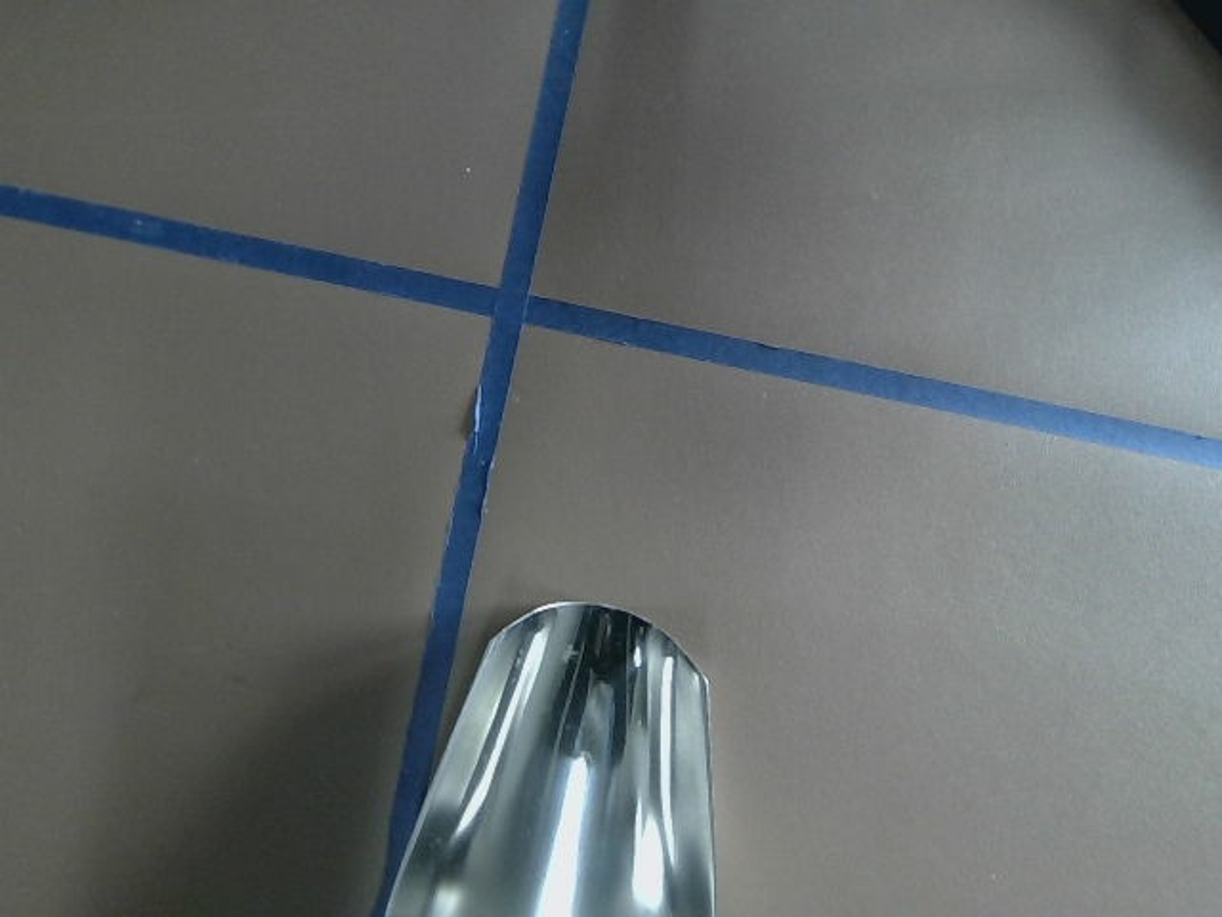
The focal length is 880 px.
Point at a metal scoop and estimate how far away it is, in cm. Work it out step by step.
Pixel: (583, 692)
Edges: (442, 759), (707, 759)
Span in pixels = 707 − 442 = 265 px
True span ≈ 8.6 cm
Depth = focal length × true span / span in pixels = 880 × 8.6 / 265 = 28.6 cm
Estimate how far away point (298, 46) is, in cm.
29.0
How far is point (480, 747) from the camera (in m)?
0.276
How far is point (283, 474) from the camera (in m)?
0.289
